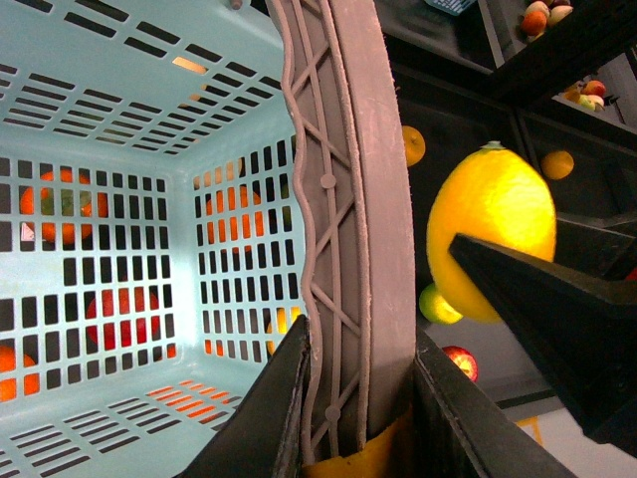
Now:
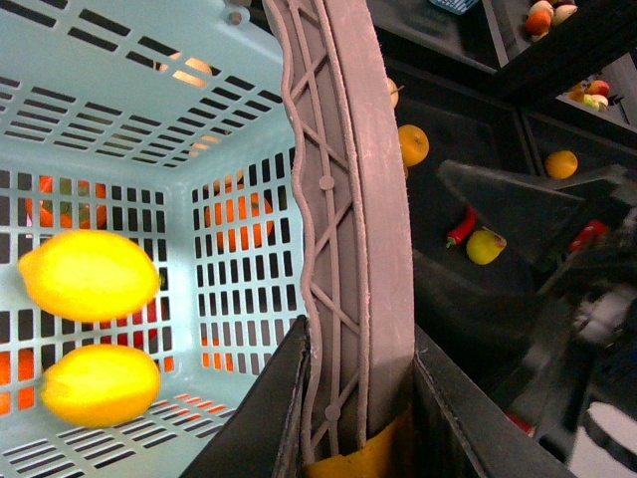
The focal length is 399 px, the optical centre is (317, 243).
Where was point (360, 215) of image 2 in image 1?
moved
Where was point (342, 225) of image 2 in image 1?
moved
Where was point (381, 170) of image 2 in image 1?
moved
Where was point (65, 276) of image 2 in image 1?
moved
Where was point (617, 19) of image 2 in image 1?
[612, 20]
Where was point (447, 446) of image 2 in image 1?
on the gripper
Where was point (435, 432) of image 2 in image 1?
on the gripper
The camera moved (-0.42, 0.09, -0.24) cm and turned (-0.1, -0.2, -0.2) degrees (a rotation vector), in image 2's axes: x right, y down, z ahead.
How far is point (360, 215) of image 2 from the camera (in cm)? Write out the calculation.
In image 1: it moved, so can't triangulate
Depth ≈ 7.8 cm
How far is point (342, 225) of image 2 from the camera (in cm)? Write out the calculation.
In image 1: it moved, so can't triangulate
Depth ≈ 8.2 cm
